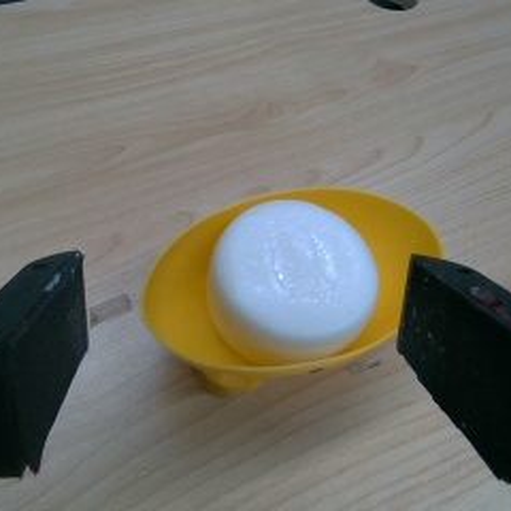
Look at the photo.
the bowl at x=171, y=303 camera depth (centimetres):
18.3
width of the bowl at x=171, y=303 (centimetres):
7.4
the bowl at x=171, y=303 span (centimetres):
12.5
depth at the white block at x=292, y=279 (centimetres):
16.9
